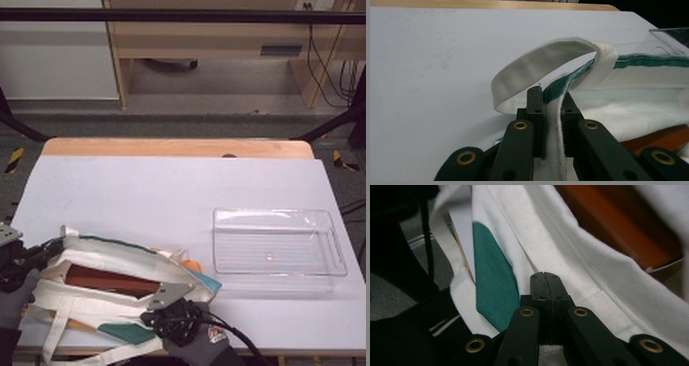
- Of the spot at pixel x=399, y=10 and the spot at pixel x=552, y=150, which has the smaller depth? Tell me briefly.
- The spot at pixel x=552, y=150, it seems.
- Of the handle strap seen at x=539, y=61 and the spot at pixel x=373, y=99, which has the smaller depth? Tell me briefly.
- The handle strap seen at x=539, y=61, it seems.
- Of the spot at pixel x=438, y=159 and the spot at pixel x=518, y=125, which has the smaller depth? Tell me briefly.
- The spot at pixel x=518, y=125, it seems.
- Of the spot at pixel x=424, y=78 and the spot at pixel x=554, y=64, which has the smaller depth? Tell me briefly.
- The spot at pixel x=554, y=64, it seems.
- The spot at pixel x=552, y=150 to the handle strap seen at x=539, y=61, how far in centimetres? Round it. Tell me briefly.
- Close to 5 centimeters.
